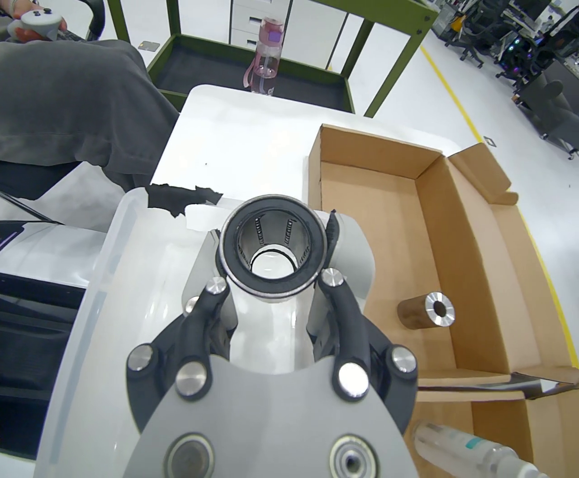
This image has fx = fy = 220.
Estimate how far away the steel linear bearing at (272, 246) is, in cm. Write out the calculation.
True span ~ 5.2 cm
Edge pixels: (246, 292), (299, 201)
Apparent span = sqrt((299 - 246)**2 + (292 - 201)**2) = 105 px
Depth = focal length * true span / apparent span = 220 * 5.2 / 105 = 10.9 cm
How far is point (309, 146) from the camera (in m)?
0.393
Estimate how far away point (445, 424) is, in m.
0.232
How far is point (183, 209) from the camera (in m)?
0.208
